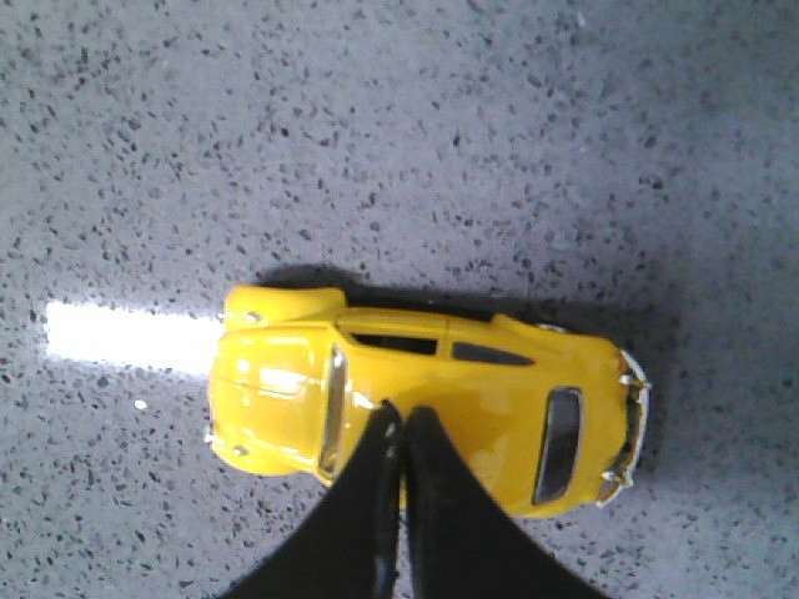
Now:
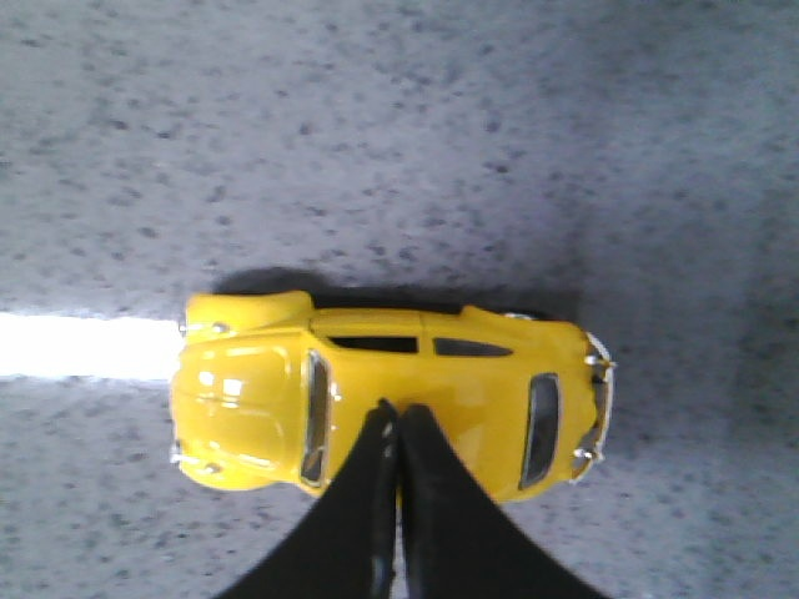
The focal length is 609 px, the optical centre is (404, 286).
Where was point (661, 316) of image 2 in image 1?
out of view
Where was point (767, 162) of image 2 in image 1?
out of view
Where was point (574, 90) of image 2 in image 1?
[744, 107]
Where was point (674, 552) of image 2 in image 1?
out of view
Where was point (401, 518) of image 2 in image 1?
on the gripper
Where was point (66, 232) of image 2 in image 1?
[233, 230]
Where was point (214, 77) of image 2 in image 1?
[379, 89]
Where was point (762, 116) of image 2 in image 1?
out of view
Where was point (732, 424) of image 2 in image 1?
out of view
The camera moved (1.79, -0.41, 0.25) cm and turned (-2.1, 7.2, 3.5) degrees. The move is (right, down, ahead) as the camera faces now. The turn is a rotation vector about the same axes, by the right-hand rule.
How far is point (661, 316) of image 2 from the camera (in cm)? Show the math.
In image 1: out of view, so can't triangulate
Depth: about 16.8 cm
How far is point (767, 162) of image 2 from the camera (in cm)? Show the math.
In image 1: out of view, so can't triangulate
Depth: about 16.4 cm
